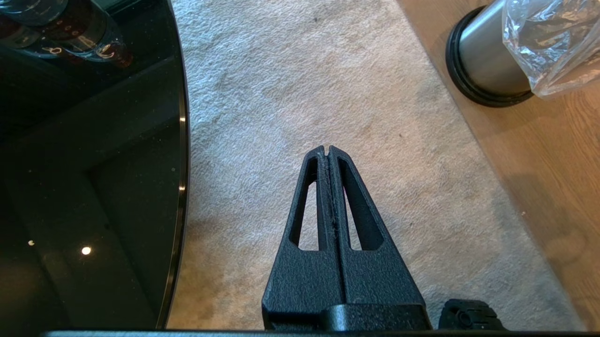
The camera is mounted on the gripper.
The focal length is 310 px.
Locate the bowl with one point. Bowl not found
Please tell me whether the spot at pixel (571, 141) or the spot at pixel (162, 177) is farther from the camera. spot at pixel (571, 141)
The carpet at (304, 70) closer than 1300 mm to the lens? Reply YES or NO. YES
